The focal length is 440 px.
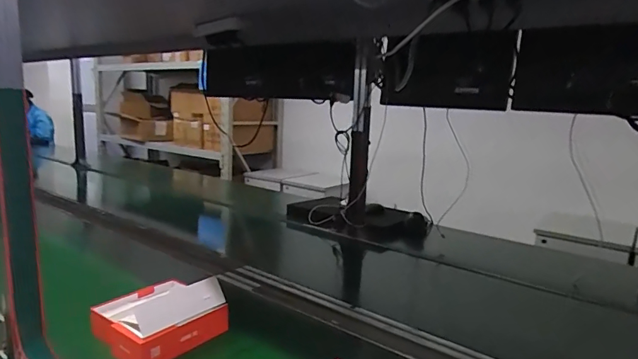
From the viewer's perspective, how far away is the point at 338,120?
1.443m

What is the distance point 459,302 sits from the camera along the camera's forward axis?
3.919 feet

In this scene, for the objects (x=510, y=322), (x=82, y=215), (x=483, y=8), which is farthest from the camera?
(x=82, y=215)

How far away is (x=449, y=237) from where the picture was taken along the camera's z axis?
1.433 m

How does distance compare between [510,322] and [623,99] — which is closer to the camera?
[623,99]

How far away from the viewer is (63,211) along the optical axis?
1627mm

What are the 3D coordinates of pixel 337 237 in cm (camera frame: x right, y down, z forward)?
(6.3, 19.4, 147.3)

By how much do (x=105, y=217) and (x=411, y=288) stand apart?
105.7 centimetres

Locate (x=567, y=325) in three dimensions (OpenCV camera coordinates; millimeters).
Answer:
(633, 371, 1113)

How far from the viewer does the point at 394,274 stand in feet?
4.378

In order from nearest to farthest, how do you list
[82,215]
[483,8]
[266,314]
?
1. [483,8]
2. [266,314]
3. [82,215]

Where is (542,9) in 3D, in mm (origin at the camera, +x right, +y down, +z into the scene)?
(516, -394, 1010)

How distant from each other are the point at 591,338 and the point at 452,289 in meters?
0.352

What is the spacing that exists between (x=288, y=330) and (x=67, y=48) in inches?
86.53

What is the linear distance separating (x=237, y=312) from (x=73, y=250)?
2.384ft

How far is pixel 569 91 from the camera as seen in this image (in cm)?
104.7

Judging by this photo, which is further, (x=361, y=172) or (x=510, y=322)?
(x=361, y=172)

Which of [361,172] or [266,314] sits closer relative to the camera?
[266,314]

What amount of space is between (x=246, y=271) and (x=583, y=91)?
921 mm

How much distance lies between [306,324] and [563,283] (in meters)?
0.676

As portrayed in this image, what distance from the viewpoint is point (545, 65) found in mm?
1063

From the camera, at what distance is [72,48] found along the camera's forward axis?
234.1 cm

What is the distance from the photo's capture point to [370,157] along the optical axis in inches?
56.26
